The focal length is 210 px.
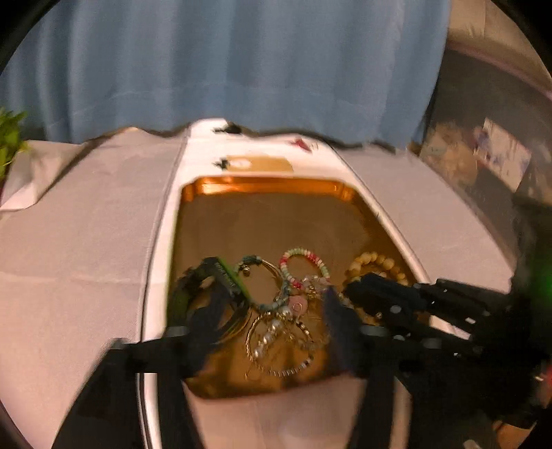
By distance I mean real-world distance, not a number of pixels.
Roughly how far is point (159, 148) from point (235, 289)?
362 millimetres

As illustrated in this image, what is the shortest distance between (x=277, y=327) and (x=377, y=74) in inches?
18.85

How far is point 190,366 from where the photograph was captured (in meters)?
0.067

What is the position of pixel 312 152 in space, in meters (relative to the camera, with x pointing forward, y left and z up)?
(0.419, -0.080, 0.173)

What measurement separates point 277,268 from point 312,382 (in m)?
0.114

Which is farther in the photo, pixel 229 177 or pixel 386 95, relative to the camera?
pixel 386 95

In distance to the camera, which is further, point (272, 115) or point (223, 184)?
point (272, 115)

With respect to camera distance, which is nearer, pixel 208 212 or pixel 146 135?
pixel 208 212

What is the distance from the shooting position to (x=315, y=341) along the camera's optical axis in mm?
160

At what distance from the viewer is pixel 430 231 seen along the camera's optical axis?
0.955 feet

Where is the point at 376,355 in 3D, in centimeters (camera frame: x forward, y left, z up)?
(6.3, -3.8, -4.5)

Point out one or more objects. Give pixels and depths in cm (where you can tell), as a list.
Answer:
- cream bead bracelet (376, 263)
- black-and-green bangle (228, 276)
- pastel bead bracelet (304, 254)
- gold tray (266, 183): 29.8 cm

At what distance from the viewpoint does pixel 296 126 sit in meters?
0.422

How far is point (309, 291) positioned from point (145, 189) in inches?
10.42

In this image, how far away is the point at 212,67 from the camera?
0.334 meters

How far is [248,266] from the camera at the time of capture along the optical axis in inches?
8.14

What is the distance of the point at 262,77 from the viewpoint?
0.318m

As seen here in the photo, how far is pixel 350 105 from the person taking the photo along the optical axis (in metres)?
0.361
